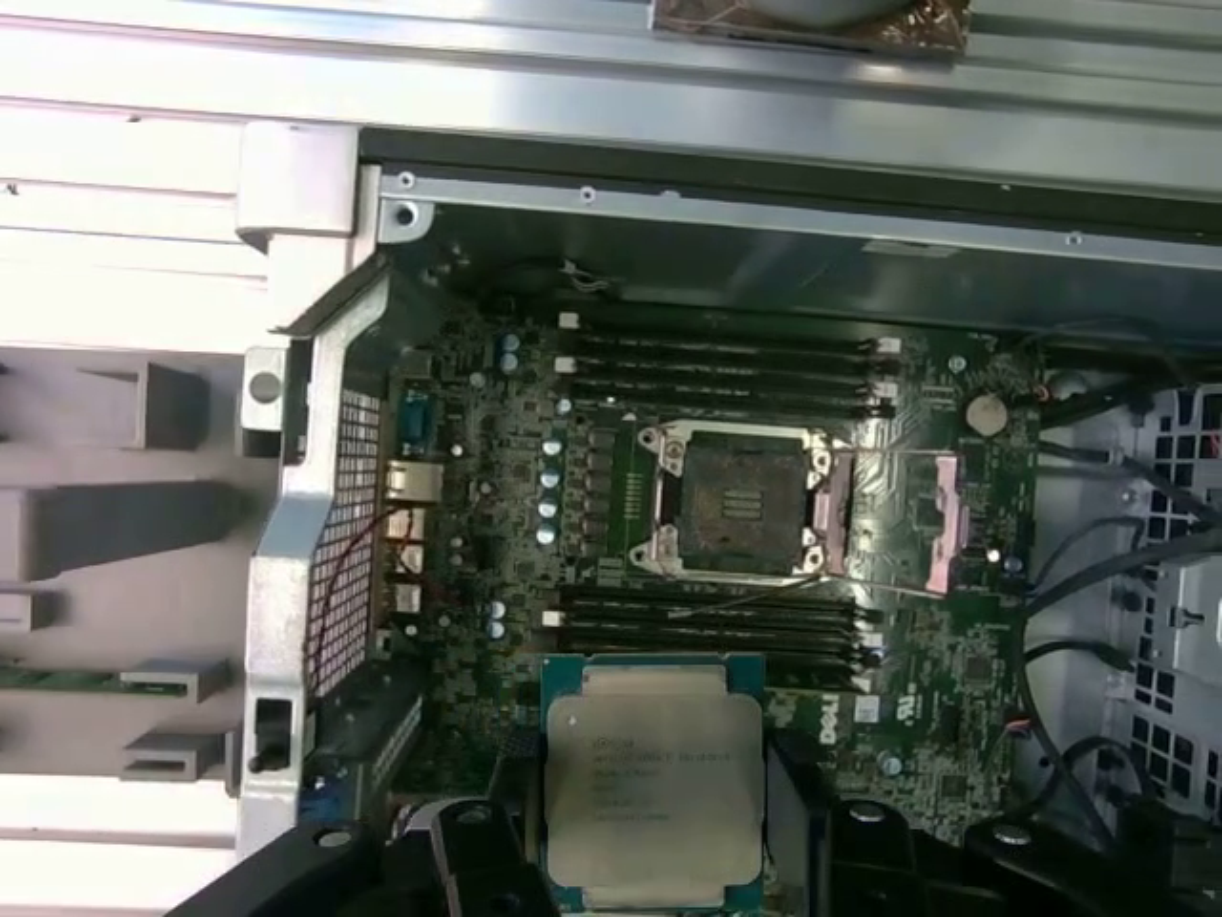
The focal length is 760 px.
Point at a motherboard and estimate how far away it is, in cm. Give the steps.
Pixel: (791, 488)
Opposite edges: (388, 538), (1022, 587)
Apparent span = √((1022 - 388)² + (587 - 538)²) = 636 px
Physical span ≈ 30.0 cm
Depth = focal length × physical span / apparent span = 760 × 30.0 / 636 = 35.8 cm
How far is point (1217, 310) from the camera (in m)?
0.287
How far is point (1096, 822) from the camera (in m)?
0.349
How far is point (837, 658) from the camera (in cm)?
36.0
